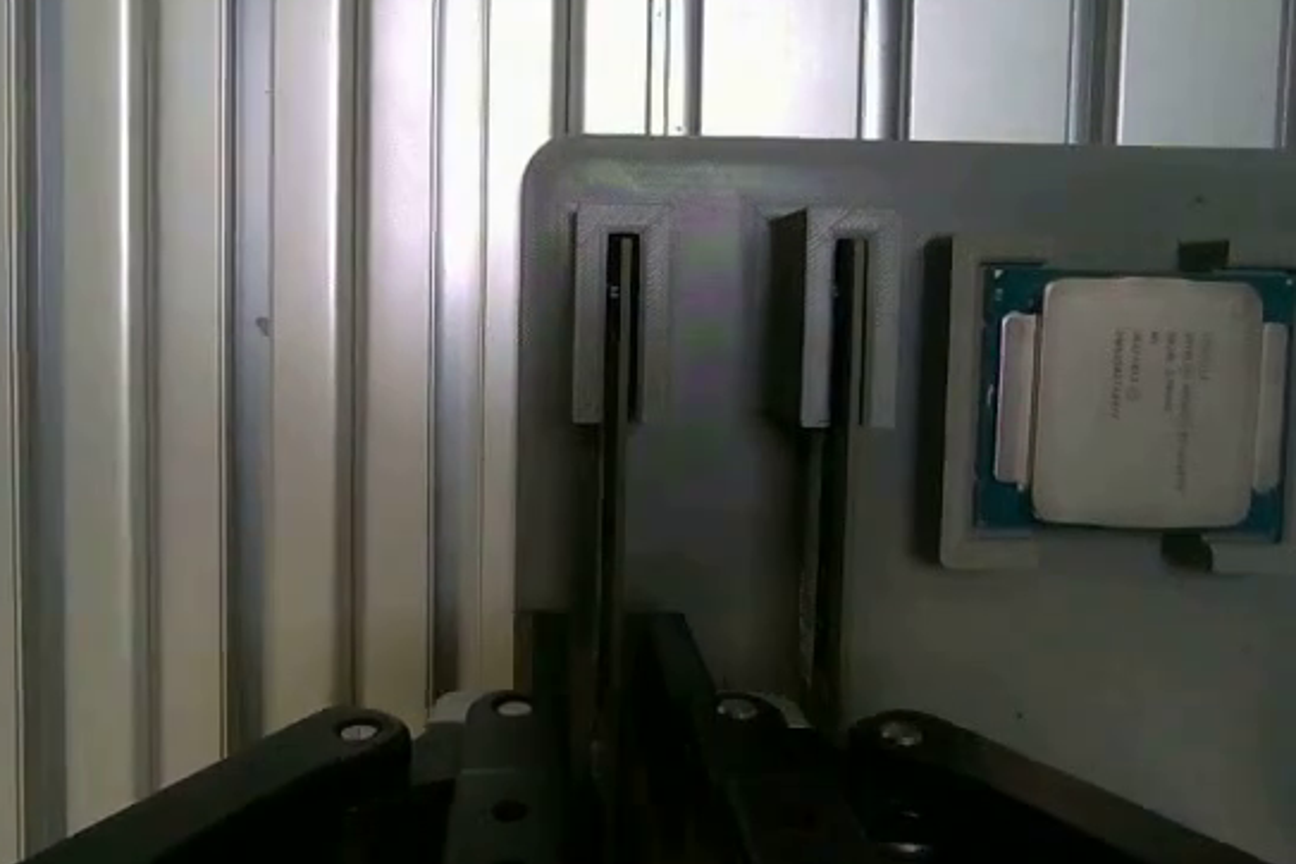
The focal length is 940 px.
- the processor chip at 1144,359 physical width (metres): 0.04
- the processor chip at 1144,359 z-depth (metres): 0.16
